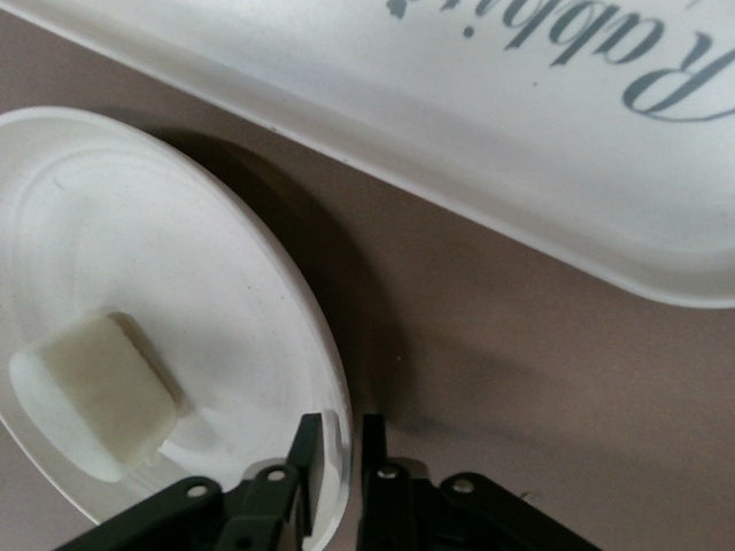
<question>i need the depth for the point at <587, 395>
Measure in centimeters. No need to be exact.</question>
<answer>About 13 centimeters</answer>
<question>What is the direct line distance between the point at <496, 156> and the point at <130, 338> in centimeters? No need to be exact.</question>
<answer>About 17 centimeters</answer>
<question>Estimate the distance from the camera to the point at <695, 409>. Measure in centimeters. No need to be exact.</question>
<answer>About 12 centimeters</answer>
<question>If I'm looking through this camera, how far away is the point at <180, 478> in centimeters? No need to be exact.</question>
<answer>About 22 centimeters</answer>
<question>What's the distance from my viewpoint to the point at <224, 287> in centimeters? No need to be exact.</question>
<answer>About 16 centimeters</answer>
<question>Let me check the distance from the point at <587, 395> to the point at <224, 287>. Measure in centimeters. No need to be exact.</question>
<answer>About 13 centimeters</answer>
